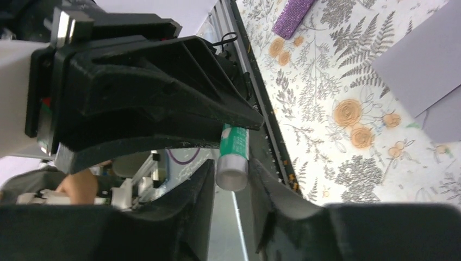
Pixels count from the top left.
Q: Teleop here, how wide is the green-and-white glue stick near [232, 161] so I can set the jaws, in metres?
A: 0.017 metres
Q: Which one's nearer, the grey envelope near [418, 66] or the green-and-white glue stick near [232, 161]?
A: the green-and-white glue stick
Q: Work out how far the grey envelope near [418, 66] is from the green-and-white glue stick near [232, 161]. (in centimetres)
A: 26.6 centimetres
